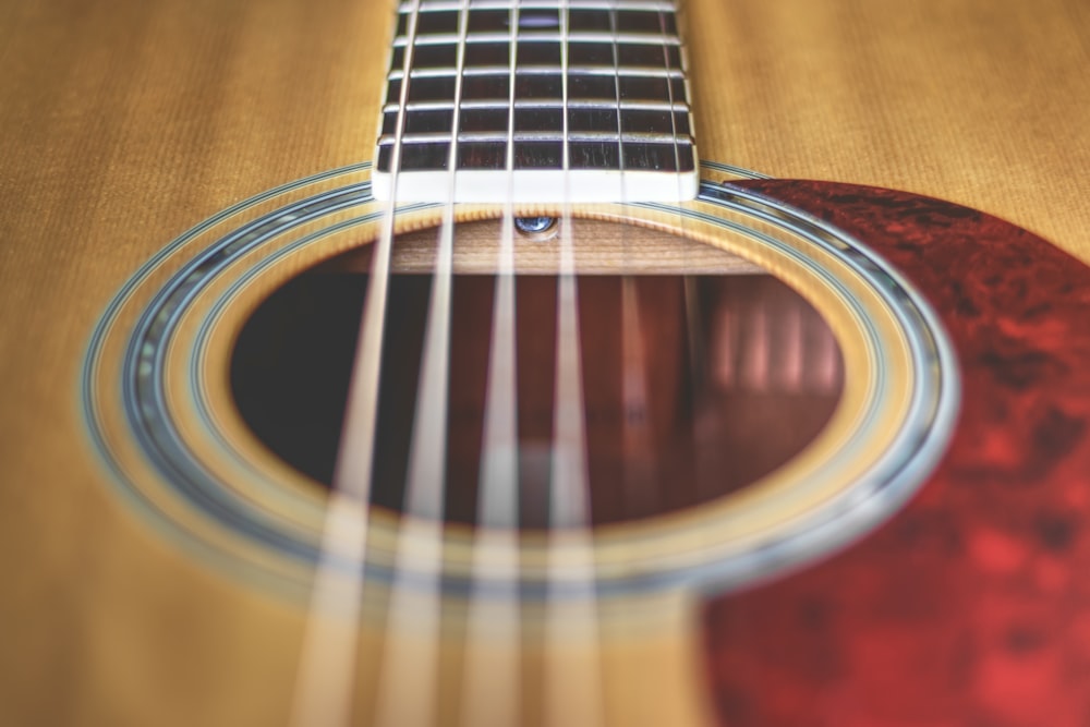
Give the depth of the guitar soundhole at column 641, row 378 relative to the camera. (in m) Maybe 0.272 m.
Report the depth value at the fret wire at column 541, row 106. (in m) Around 0.272 m.
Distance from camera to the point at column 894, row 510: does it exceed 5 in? Yes.
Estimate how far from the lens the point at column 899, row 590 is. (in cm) Around 20.8 cm.
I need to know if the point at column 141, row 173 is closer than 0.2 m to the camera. No.
